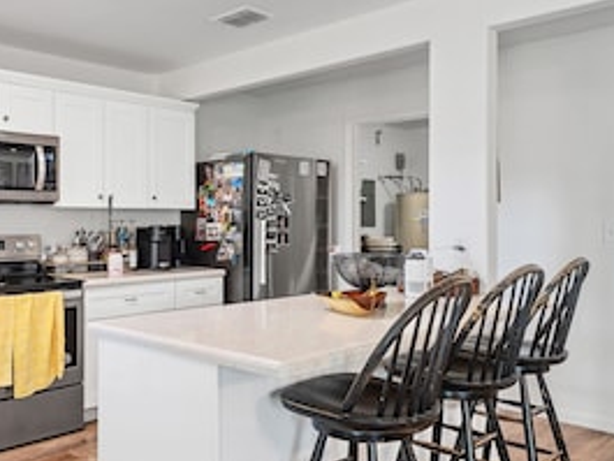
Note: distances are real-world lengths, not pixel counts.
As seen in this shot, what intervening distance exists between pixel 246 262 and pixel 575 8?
2.56 m

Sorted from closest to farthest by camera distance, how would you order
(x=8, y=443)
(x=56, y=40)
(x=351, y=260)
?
(x=351, y=260)
(x=8, y=443)
(x=56, y=40)

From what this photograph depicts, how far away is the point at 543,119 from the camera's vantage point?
4.34m

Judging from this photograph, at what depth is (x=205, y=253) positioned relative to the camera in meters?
4.88

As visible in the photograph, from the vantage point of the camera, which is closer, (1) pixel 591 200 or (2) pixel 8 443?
(2) pixel 8 443

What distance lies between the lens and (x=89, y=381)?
374 centimetres

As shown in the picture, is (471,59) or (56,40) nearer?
(471,59)

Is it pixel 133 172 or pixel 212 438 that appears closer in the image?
pixel 212 438

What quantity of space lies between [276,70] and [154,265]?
163 centimetres

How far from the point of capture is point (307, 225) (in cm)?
516

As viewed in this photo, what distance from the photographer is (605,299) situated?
4.12 m

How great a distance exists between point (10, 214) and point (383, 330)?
2.91 meters

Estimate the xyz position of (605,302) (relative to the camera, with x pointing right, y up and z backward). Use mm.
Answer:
(1706, -419, -4117)

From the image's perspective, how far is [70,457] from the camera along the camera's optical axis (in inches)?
128

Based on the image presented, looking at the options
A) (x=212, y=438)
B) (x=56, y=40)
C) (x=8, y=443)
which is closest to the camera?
(x=212, y=438)

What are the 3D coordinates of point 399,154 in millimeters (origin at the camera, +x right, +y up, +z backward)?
(822, 719, -6328)

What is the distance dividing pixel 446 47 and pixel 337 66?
0.75 m

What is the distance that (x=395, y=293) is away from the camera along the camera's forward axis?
307 centimetres

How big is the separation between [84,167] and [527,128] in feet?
9.41

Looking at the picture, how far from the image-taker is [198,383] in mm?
1851

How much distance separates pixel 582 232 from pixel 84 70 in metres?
3.49

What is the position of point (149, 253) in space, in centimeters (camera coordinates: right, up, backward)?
(-117, -17, -467)

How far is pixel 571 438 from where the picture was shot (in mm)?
3907
